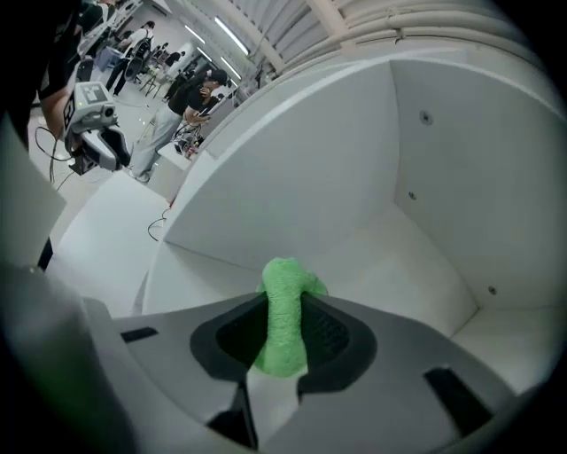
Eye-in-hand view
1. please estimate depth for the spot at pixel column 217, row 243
15 centimeters.
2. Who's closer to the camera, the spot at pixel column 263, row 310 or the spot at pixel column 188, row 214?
The spot at pixel column 263, row 310.
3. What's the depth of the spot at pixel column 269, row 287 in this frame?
10 centimeters.
